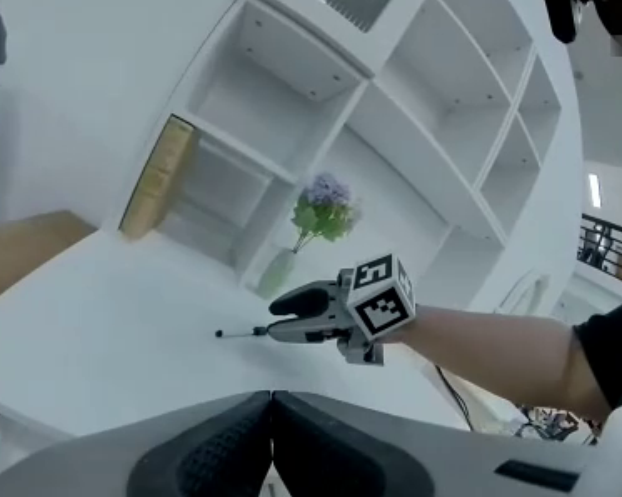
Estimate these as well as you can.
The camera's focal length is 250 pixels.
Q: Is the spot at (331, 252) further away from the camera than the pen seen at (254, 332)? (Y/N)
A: Y
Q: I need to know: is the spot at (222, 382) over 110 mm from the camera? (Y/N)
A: Y
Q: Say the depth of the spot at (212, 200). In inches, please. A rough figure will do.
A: about 26 in
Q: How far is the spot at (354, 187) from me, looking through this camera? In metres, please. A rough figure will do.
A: about 0.80 m
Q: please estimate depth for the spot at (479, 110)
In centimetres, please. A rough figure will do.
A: about 73 cm
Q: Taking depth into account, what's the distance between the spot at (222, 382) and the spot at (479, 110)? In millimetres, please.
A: about 1019 mm
